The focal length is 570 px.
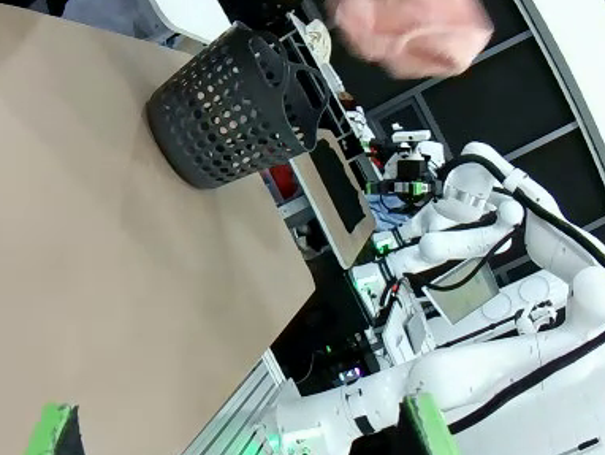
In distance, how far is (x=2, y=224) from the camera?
0.487 meters

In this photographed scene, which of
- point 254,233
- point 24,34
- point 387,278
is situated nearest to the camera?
point 24,34

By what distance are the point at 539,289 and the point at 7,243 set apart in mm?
3095

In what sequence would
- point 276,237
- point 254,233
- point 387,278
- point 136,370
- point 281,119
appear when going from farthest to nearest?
point 387,278, point 276,237, point 254,233, point 281,119, point 136,370

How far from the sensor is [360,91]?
16.328ft

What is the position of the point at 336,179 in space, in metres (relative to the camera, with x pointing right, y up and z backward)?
(0.158, 0.218, -2.634)

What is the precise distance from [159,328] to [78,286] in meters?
0.129

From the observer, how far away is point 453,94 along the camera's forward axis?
187.44 inches

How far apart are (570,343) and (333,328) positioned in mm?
1341

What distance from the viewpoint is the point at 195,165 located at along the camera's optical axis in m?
0.888

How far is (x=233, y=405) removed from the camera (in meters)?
1.021

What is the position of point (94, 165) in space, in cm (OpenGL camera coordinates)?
(-25.5, 7.8, -67.4)

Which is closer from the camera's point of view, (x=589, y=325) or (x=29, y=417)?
(x=29, y=417)

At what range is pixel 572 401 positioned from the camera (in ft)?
13.337

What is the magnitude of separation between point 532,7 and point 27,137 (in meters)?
4.643

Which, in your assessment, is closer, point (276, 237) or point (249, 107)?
point (249, 107)

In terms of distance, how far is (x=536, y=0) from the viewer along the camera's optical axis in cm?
420.6

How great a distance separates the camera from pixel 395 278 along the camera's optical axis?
2.220m

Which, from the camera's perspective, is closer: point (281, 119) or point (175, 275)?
point (175, 275)

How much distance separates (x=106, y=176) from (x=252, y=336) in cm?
33.9

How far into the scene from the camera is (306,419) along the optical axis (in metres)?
1.096

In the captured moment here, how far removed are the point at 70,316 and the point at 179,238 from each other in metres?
0.290

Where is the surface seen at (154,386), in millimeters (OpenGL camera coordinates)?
(-159, -172, -593)
